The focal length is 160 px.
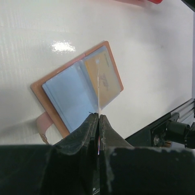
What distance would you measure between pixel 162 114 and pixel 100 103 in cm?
27.6

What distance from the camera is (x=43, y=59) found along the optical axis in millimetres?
215

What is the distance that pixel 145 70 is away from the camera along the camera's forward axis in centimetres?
39.1

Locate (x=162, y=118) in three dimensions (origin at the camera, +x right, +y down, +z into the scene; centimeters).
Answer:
(19.6, 6.4, 47.5)

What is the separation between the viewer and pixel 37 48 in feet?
0.685

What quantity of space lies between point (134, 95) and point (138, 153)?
345 millimetres

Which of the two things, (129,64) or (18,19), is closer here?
(18,19)

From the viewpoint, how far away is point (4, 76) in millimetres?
186

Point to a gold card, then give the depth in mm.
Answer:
[106, 79], 294 mm

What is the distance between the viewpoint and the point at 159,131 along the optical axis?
45.7cm

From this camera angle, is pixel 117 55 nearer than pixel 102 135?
No

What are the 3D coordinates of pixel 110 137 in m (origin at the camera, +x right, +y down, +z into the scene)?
(0.007, 0.022, 0.089)

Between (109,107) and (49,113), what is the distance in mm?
125

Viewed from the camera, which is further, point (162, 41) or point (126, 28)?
point (162, 41)

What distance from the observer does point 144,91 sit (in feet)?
1.305

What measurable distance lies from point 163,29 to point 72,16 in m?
0.310

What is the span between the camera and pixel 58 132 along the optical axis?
0.240 m

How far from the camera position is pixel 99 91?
0.930 feet
